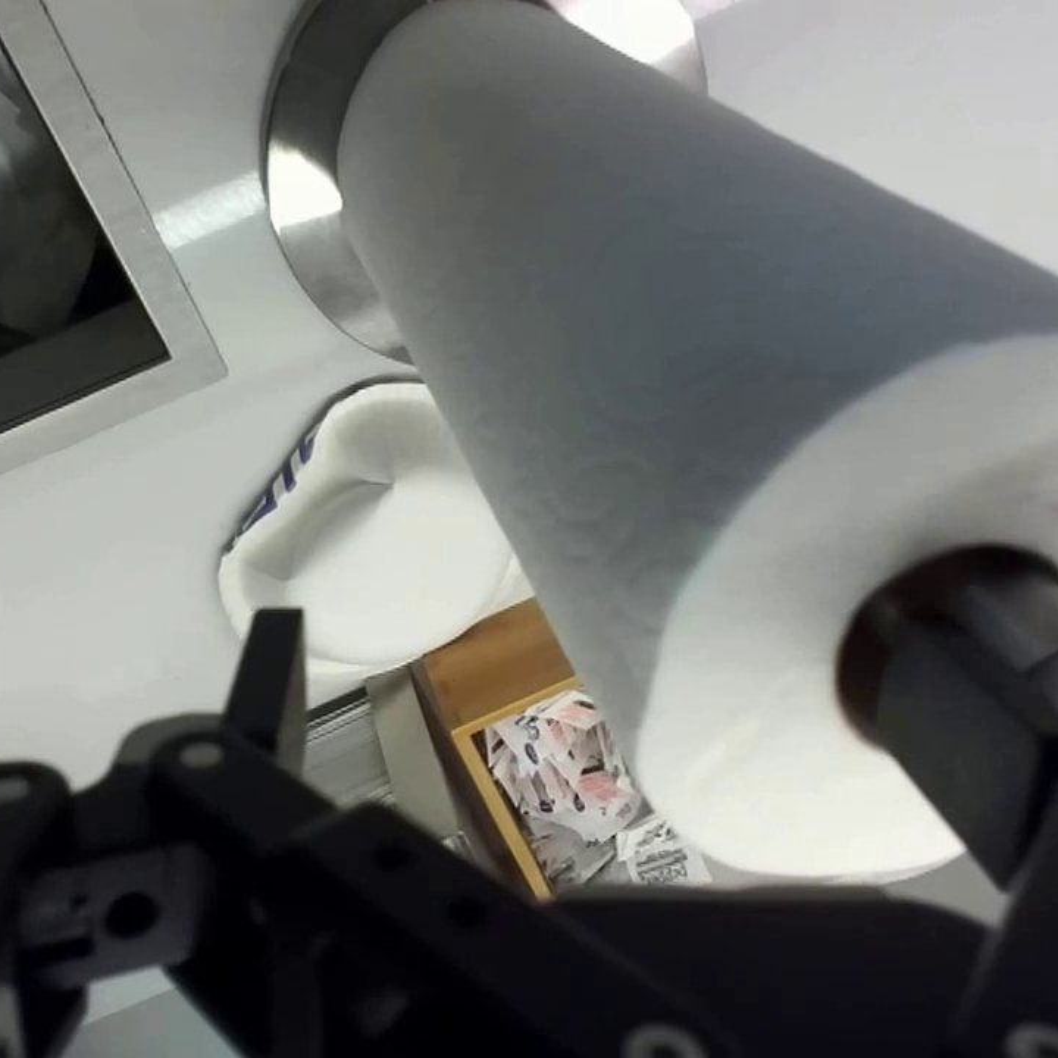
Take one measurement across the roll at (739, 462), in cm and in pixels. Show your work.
Real size ≈ 10.2 cm
Opposite edges: (608, 715), (881, 190)
Size in the image = √((881 - 608)² + (715 - 190)²) = 592 px
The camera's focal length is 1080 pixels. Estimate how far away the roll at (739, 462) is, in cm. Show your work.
Depth = focal length · real size / size in the image = 1080 · 10.2 / 592 = 18.6 cm
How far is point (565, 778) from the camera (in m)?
0.528
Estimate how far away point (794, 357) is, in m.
0.156
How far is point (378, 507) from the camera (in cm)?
45.1
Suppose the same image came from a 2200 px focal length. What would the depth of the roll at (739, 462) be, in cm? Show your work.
Depth = focal length · real size / size in the image = 2200 · 10.2 / 592 = 37.9 cm
